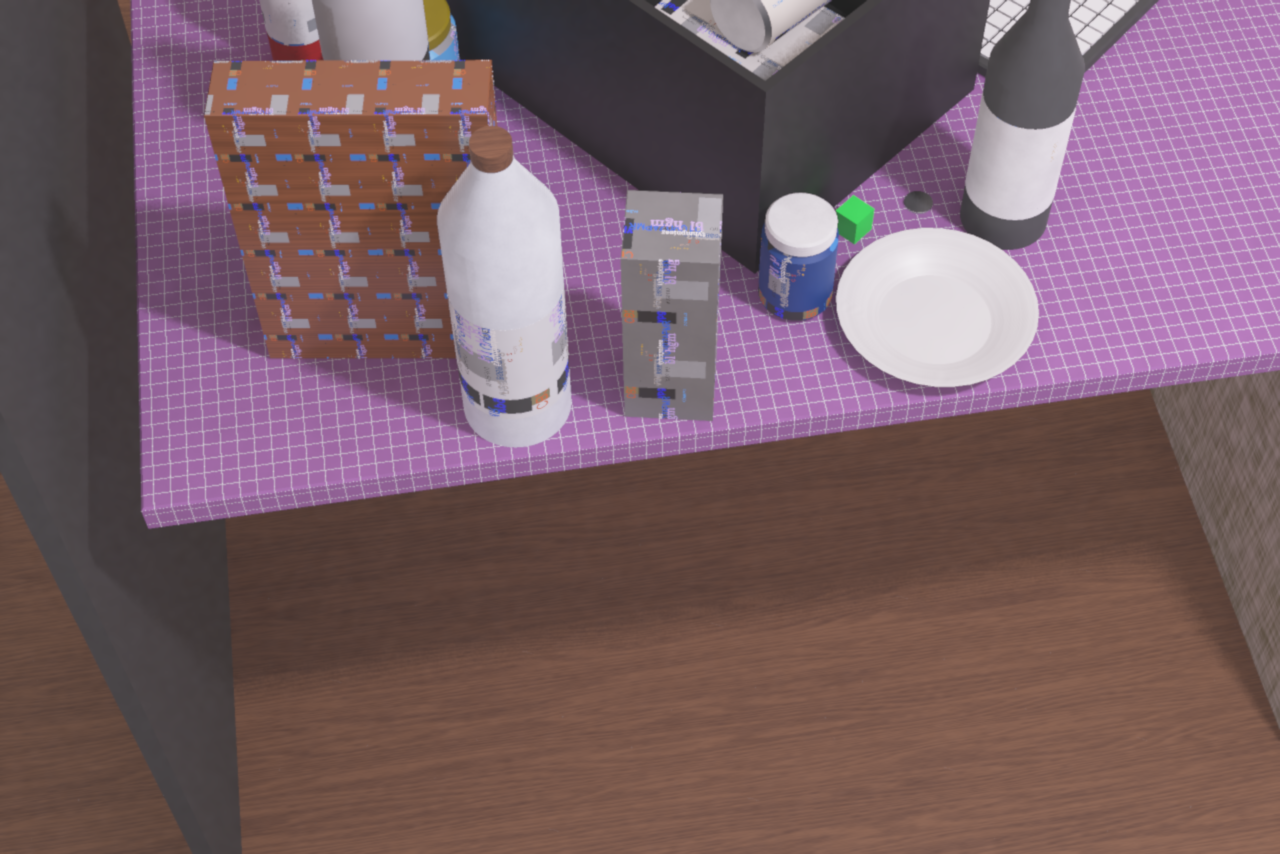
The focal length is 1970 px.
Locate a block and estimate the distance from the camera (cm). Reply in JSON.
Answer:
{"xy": [854, 219], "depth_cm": 168.5}

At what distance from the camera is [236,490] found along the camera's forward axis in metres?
1.566

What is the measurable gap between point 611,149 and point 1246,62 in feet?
1.973

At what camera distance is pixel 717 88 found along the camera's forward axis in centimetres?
155.1

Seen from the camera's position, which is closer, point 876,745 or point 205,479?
point 205,479

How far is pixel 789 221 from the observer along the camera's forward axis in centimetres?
158.9

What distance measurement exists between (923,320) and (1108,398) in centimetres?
106.8

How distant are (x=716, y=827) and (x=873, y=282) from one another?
873 millimetres

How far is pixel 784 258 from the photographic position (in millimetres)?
1591

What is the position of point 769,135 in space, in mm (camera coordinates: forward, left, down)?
(1553, -102, -230)

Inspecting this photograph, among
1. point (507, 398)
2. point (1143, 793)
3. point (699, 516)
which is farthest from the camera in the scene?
point (699, 516)

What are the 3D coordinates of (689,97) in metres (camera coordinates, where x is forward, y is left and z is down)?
(1.588, -0.040, -0.266)

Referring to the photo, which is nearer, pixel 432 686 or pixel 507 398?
pixel 507 398

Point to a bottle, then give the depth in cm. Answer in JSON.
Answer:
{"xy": [506, 295], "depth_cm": 142.6}

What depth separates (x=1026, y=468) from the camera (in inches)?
101.65

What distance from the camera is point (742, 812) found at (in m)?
2.311

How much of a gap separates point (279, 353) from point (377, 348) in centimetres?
8.2

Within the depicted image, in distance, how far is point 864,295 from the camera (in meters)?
1.658

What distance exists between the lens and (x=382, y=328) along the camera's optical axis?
1604 millimetres
